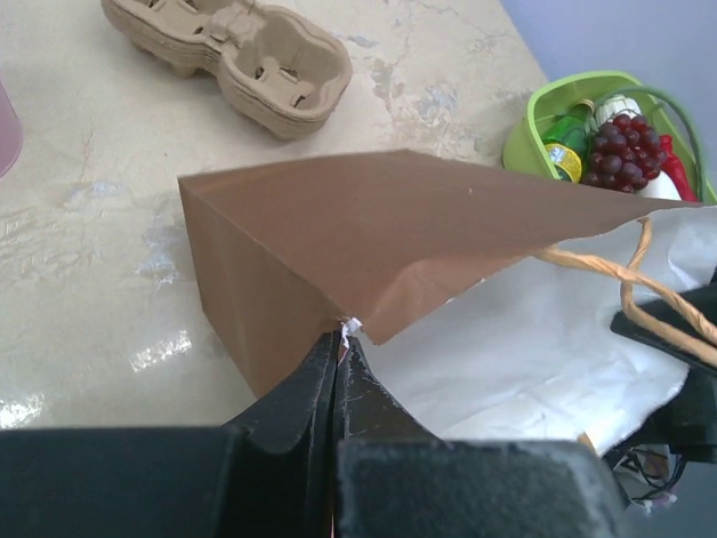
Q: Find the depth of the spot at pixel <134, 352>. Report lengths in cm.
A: 34.1 cm.
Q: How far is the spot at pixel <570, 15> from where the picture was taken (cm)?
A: 65.9 cm.
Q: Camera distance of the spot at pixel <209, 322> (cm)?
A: 36.1 cm.
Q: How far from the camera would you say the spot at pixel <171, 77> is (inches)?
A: 16.7 in.
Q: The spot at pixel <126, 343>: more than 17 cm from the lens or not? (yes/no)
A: Yes.
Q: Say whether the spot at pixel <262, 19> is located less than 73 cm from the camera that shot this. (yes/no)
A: Yes.
